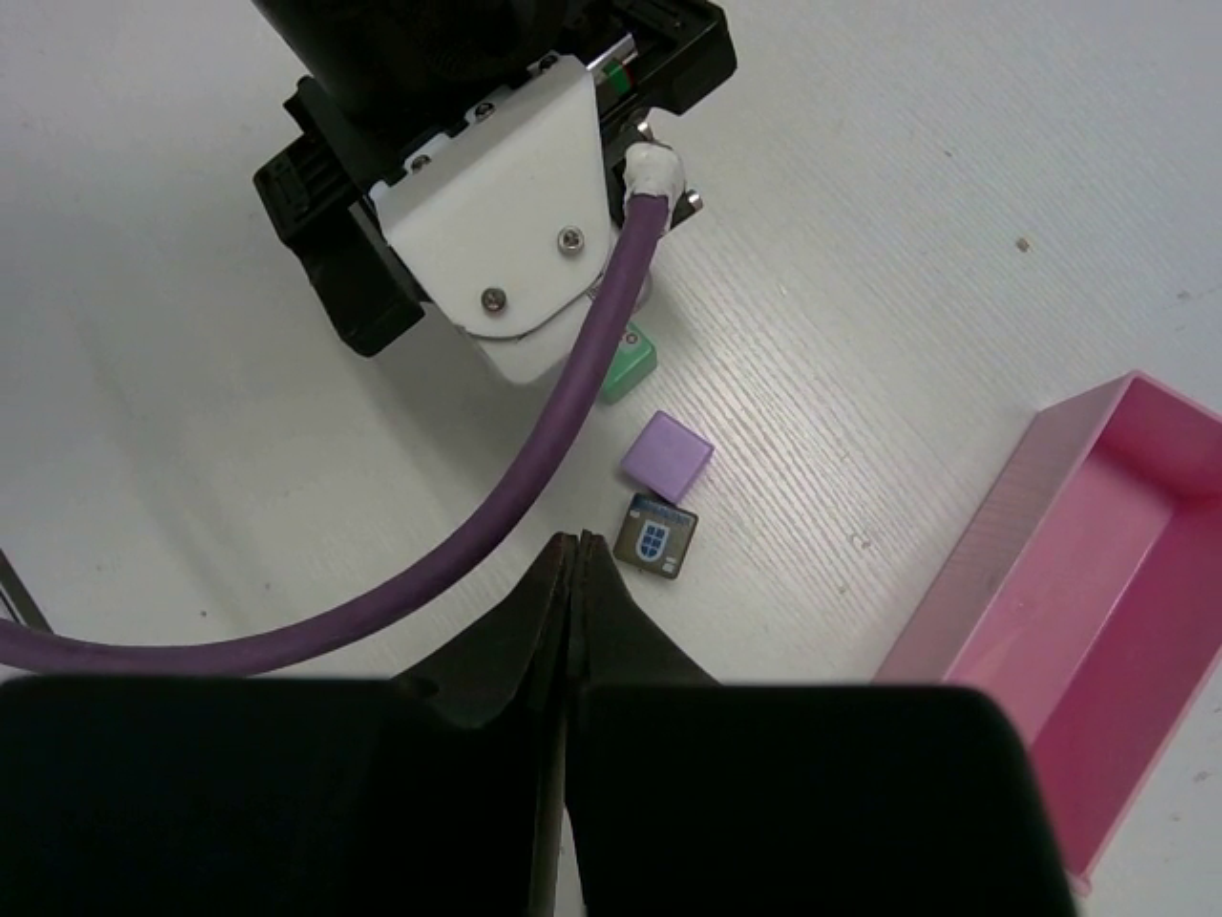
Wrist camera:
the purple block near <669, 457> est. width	2.9 cm
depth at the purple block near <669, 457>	31.9 cm
